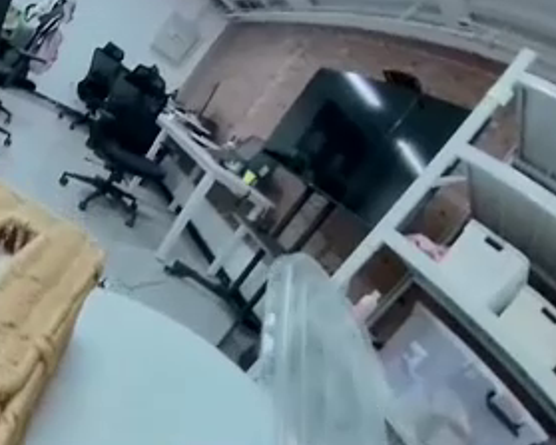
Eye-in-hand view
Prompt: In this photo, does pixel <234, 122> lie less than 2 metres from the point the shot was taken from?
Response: No

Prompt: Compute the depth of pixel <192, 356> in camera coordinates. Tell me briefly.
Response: 0.34 metres, roughly.

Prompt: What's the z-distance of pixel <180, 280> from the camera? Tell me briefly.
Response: Close to 1.88 metres.

